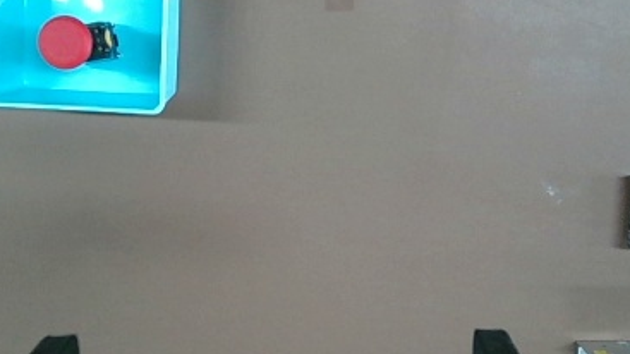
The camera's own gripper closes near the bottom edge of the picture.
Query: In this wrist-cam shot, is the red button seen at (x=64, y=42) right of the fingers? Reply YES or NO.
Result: NO
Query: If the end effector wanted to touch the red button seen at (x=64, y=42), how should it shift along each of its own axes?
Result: left 175 millimetres, then up 74 millimetres, then forward 317 millimetres
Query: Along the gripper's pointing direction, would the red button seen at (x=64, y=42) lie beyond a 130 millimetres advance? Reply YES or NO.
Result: YES
